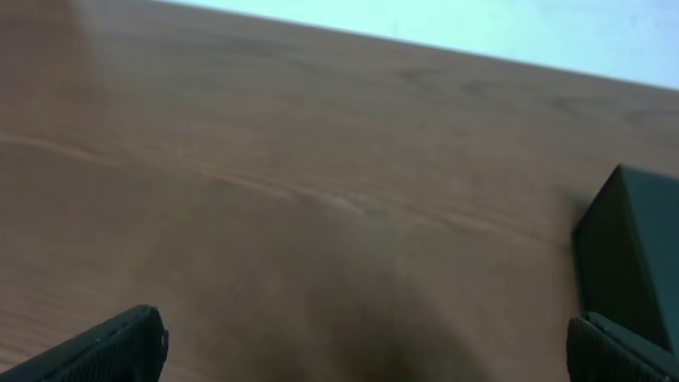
Is the surface at (190, 354) less than 40 cm away from where the picture was taken?
Yes

Is the surface at (218, 140) less than 78 cm away from where the picture was taken?
Yes

Is the surface at (390, 44) less than 30 cm away from where the picture was taken?
No

Is the surface at (598, 186) less than 30 cm away from where the picture was taken?
No

Is the surface at (177, 194) less than 15 cm away from where the picture was taken?
No

